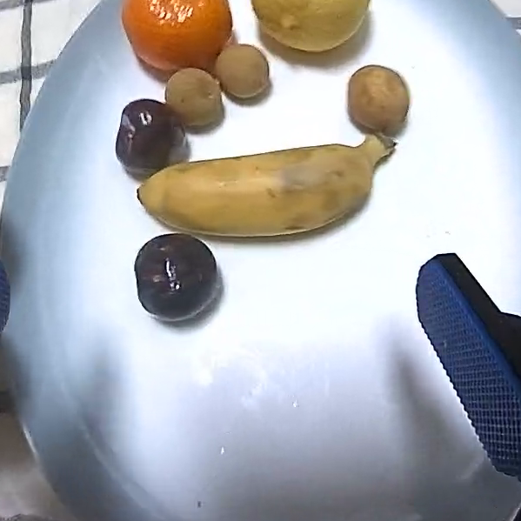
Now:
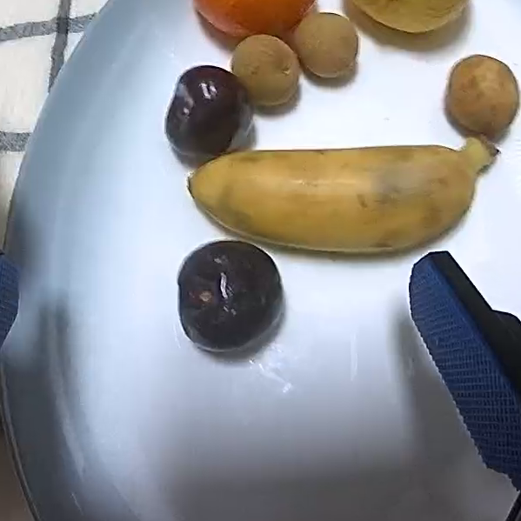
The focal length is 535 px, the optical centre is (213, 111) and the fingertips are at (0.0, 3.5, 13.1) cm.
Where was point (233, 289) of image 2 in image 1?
[177, 269]
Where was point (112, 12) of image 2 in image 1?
[67, 59]
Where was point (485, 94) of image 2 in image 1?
[375, 98]
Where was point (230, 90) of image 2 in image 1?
[164, 116]
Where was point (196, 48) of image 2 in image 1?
[137, 82]
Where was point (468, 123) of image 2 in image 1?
[366, 123]
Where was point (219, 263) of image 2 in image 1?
[164, 251]
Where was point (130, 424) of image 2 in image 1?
[107, 388]
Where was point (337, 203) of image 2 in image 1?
[253, 197]
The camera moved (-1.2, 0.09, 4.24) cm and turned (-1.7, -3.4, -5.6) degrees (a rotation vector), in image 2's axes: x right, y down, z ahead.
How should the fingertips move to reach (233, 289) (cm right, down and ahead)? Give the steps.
In image 1: (177, 269)
Lens distortion: small
Without the rotation = (177, 269) rotated by (1.7, 3.4, 5.6) degrees = (195, 249)
Disparity in y = 249 - 289 = -40 px
Pixels from centre = 249 - 111 = 138 px
Depth = (focal length * move down - pixels from centre * move ahead) / disparity = (535 * 0.09 - 138 * 4.24) / (-40) = (48.15 - 585.12) / (-40) = -536.97 / (-40) = 13.4 cm
Right of the camera = (x - centre x) * depth / focal length = (233 - 213) * 13.4 / 535 = 0.5 cm
Down from the camera = (y - centre y) * depth / focal length = (289 - 111) * 13.4 / 535 = 4.5 cm
Offset = (right, down, depth) - fingertips = (0.5, 4.5, 13.4) - (0.0, 3.5, 13.1) = (0.5, 1.0, 0.3) cm
Is that point where the fingertips would close? maybe
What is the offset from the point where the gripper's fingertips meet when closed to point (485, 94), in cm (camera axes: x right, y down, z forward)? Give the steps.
In image 1: (375, 98)
Lens distortion: too large to triangulate
Depth ~ 15.8 cm
Right of the camera ~ 8.9 cm
Down from the camera ~ -0.6 cm
Offset = (right, down, depth) - fingertips = (8.9, -0.6, 15.8) - (0.0, 3.5, 13.1) = (8.9, -4.1, 2.7) cm
Is that point where the fingertips would close? no
